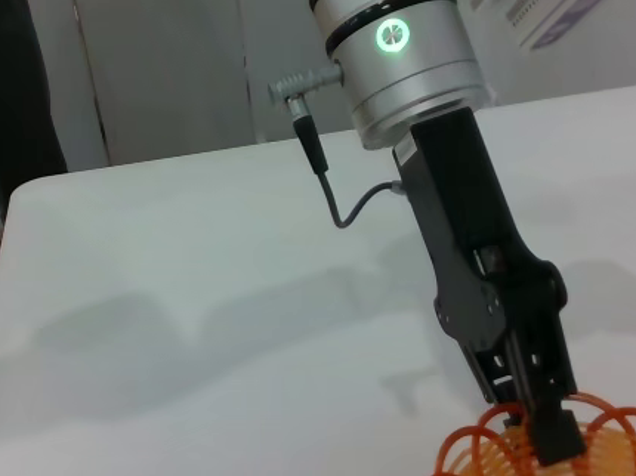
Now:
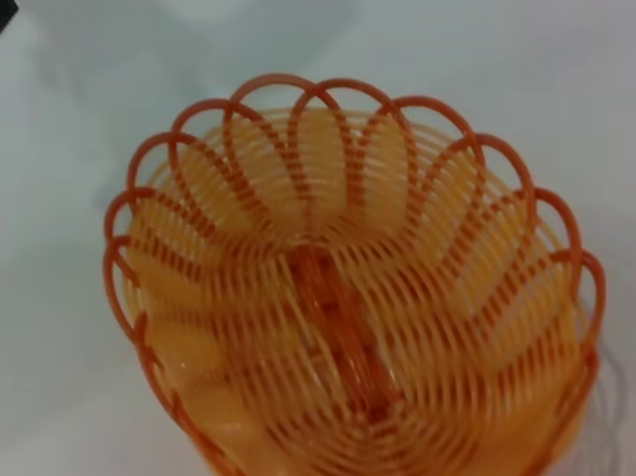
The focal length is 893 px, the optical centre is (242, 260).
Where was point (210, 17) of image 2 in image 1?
hidden
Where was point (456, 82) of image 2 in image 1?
out of view
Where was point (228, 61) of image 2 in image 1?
hidden
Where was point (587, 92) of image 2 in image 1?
out of view
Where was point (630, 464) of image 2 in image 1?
out of view
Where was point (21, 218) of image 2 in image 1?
[312, 459]
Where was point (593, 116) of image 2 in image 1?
out of view
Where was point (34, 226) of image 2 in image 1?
[323, 470]
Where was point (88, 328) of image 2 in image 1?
out of view
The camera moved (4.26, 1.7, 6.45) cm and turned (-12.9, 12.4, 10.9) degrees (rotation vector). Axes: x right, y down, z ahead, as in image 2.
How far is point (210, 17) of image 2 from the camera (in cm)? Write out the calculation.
In image 1: hidden, so can't triangulate
Depth by eye ≈ 49.7 cm
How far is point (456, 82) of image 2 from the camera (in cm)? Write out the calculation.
In image 1: out of view, so can't triangulate
Depth by eye ≈ 43.2 cm
